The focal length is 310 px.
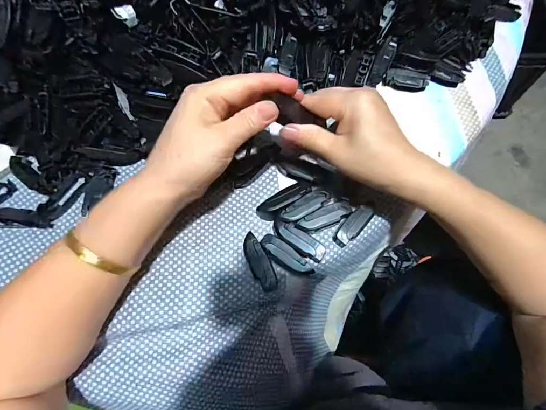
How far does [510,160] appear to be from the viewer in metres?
1.191

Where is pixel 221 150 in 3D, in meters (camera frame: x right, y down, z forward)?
(-0.036, -0.040, 0.231)

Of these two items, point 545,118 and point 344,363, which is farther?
point 545,118

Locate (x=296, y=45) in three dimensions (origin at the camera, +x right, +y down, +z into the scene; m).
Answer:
(0.027, -0.174, 0.340)

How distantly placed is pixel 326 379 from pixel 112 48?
433mm

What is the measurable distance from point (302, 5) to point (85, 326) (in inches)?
14.03

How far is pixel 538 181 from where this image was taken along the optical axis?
1113mm

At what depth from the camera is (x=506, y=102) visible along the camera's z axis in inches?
44.58

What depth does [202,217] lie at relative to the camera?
31.5 centimetres

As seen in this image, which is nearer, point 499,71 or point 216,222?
point 216,222

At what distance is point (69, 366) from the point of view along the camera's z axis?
10.27 inches

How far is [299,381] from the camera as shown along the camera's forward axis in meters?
0.356

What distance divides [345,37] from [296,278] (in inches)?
10.09

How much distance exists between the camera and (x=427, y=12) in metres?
0.325

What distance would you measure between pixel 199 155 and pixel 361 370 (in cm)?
35.5

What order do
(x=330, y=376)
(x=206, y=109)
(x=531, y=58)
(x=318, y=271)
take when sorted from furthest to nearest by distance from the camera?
1. (x=531, y=58)
2. (x=330, y=376)
3. (x=318, y=271)
4. (x=206, y=109)

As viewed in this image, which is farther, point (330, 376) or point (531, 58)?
point (531, 58)

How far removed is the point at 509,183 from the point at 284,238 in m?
1.344

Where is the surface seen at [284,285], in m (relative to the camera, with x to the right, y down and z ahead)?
(0.012, 0.075, 0.288)

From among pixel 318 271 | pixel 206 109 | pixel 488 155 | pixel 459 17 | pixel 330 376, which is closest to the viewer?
pixel 206 109

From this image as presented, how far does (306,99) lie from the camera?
252 mm

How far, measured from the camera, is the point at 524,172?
1.151m

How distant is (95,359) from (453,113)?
437 millimetres
